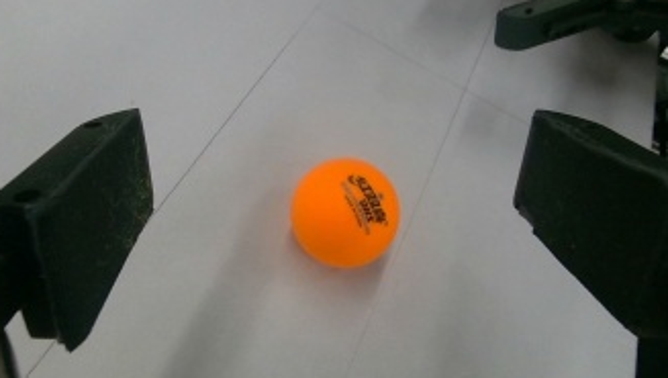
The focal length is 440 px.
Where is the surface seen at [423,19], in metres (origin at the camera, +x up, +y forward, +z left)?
(0.100, 0.260, -0.053)

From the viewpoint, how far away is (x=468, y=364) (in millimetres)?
174

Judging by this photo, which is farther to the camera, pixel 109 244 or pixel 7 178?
pixel 7 178

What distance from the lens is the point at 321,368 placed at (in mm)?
158

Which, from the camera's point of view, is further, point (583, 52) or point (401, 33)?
point (583, 52)

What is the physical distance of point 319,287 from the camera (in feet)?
0.562

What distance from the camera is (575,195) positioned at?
0.086 meters

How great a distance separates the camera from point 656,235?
0.229 feet

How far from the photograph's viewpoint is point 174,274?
0.158m

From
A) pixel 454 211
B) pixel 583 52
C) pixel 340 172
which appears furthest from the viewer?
pixel 583 52

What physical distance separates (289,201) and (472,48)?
0.500 ft

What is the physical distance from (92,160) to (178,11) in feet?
0.552

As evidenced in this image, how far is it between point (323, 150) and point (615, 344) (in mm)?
148

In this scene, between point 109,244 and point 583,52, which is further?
point 583,52

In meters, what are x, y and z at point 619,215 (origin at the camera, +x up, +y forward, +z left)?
(-0.004, 0.076, -0.047)

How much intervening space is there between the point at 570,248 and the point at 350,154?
0.124 m

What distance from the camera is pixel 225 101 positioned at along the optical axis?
0.647 ft

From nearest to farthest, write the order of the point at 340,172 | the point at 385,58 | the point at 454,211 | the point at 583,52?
the point at 340,172, the point at 454,211, the point at 385,58, the point at 583,52

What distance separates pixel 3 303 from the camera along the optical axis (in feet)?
0.201

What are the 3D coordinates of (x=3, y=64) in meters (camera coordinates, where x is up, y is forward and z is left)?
(0.053, 0.176, 0.141)

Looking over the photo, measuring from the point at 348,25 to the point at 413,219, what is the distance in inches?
4.57

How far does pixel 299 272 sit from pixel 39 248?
0.116 metres

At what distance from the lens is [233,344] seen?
0.505ft
